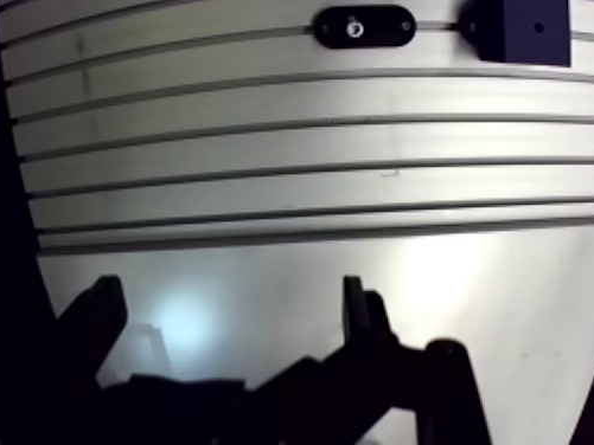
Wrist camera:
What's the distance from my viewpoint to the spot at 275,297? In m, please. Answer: Seen from the camera, the spot at 275,297 lies at a depth of 0.539 metres.
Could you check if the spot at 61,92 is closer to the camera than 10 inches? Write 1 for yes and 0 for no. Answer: 0
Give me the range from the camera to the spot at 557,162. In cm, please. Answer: In this image, the depth of the spot at 557,162 is roughly 47.6 centimetres.
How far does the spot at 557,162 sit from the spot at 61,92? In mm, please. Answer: As the crow flies, the spot at 61,92 to the spot at 557,162 is 597 millimetres.
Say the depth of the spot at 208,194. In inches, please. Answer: The spot at 208,194 has a depth from the camera of 20.1 inches.
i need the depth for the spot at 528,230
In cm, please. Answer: The spot at 528,230 appears at a camera distance of 49.4 centimetres.
